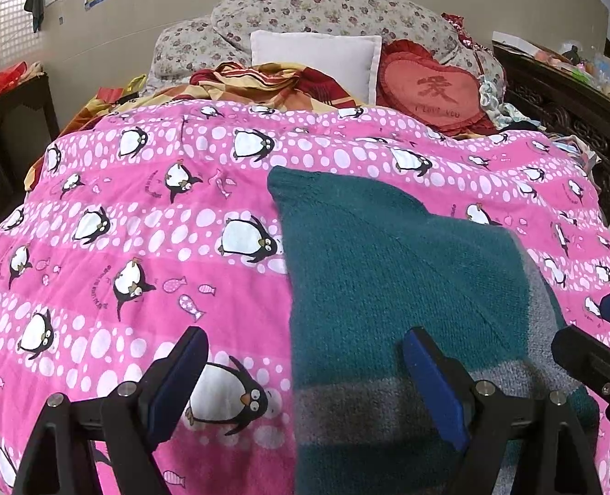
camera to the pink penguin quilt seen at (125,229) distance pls 24.5 cm
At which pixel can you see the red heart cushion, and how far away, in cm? (432,87), 69.7 cm
